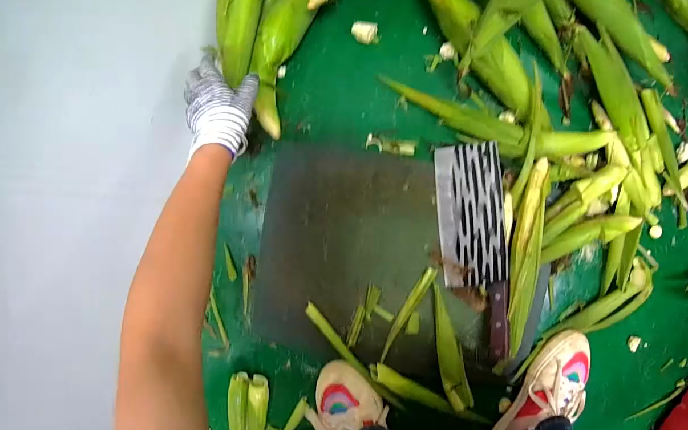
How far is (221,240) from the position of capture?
1.822 feet

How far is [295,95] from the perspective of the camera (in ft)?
1.760

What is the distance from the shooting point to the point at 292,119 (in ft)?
1.760

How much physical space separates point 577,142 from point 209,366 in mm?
711

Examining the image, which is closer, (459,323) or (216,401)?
(459,323)

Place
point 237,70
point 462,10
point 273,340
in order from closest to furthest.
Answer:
point 462,10 < point 237,70 < point 273,340

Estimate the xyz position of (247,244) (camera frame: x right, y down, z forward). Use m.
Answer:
(-0.153, 0.046, 0.544)

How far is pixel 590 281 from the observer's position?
0.445 m

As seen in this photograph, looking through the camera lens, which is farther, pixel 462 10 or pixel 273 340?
pixel 273 340

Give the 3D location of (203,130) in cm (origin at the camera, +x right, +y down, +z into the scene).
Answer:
(-16.0, -9.4, 36.9)

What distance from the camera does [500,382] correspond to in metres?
0.470

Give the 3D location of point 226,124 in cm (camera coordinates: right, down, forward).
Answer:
(-13.2, -9.9, 36.9)

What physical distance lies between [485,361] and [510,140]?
32.7 centimetres

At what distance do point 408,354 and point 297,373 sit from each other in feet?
0.619

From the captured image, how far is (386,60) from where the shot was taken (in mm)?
507

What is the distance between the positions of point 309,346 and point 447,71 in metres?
0.477

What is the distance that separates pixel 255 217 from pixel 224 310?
168 mm

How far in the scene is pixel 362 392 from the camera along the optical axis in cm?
47.4

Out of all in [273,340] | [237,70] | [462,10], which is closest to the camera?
[462,10]

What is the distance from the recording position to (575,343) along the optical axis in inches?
16.47

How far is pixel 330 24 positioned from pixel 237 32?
16.6 centimetres

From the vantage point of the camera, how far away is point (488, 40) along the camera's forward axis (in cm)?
39.3
